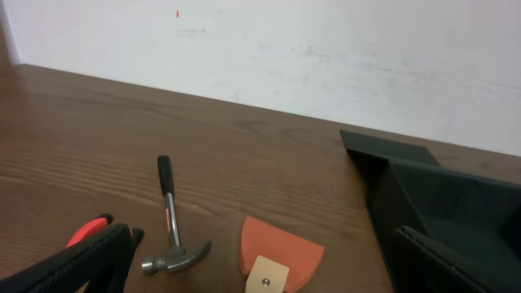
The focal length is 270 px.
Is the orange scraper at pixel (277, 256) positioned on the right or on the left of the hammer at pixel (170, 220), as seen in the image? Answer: right
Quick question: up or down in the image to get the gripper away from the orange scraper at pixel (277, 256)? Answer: up
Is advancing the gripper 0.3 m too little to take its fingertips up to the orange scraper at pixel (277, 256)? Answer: no
